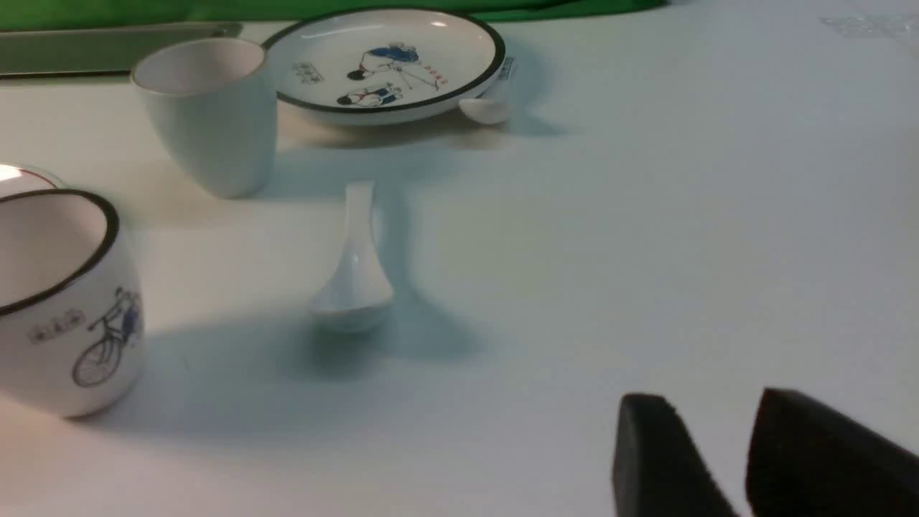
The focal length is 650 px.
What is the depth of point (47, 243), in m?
0.267
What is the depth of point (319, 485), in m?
0.249
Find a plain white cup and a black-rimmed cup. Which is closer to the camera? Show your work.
Plain white cup: at (208, 115), depth ≈ 34.5 cm
Black-rimmed cup: at (57, 301), depth ≈ 22.0 cm
Comparison: 22.0 < 34.5
Closer to the camera: black-rimmed cup
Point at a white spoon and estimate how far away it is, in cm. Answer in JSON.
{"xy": [355, 266], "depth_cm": 34.3}
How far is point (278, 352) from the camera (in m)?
0.301
